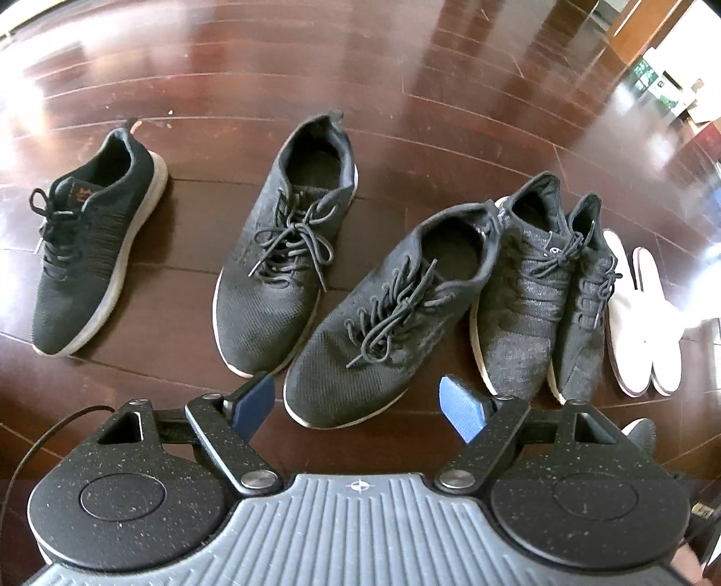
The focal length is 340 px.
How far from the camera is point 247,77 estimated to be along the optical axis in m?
0.412

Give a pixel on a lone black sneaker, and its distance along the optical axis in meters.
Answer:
[90,253], 0.261 meters

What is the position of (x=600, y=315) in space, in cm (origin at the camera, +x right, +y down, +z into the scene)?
(24.2, 1.3, 28.1)

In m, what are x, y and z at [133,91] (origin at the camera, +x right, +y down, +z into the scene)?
(-0.378, -0.350, 0.379)

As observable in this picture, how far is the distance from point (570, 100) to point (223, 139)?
2.410 ft

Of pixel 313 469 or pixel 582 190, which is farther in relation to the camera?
pixel 582 190

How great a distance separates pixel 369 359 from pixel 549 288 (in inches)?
7.34

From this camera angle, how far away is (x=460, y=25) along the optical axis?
0.594 metres

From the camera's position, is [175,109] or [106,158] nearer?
[106,158]

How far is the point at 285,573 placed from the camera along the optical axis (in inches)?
1.51

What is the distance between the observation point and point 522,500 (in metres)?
0.051

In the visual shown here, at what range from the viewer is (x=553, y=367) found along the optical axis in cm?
30.5

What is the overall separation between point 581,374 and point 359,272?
25.4 centimetres

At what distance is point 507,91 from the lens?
1.673 ft

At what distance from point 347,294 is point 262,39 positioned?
51.0cm

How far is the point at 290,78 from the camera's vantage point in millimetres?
423

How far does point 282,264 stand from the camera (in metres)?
0.282

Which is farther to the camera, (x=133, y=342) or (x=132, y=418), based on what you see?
(x=133, y=342)
